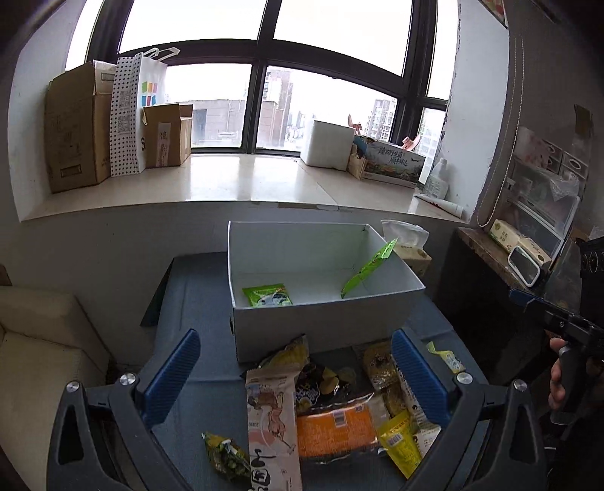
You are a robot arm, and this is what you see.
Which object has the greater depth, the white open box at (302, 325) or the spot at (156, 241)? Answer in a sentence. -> From the camera's viewpoint, the farther of the white open box at (302, 325) and the spot at (156, 241) is the spot at (156, 241).
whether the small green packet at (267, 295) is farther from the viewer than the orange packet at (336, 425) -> Yes.
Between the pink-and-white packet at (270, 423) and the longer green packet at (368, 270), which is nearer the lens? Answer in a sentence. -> Between the longer green packet at (368, 270) and the pink-and-white packet at (270, 423), the one more in the foreground is the pink-and-white packet.
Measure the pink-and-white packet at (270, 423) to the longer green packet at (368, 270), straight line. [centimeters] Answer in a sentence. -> The 3D distance between the pink-and-white packet at (270, 423) and the longer green packet at (368, 270) comes to 30.2 centimeters.
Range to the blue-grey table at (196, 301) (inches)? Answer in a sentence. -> The camera sees the blue-grey table at (196, 301) at a depth of 15.3 inches.
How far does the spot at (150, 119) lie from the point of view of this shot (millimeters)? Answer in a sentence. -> The camera sees the spot at (150, 119) at a depth of 511 millimeters.
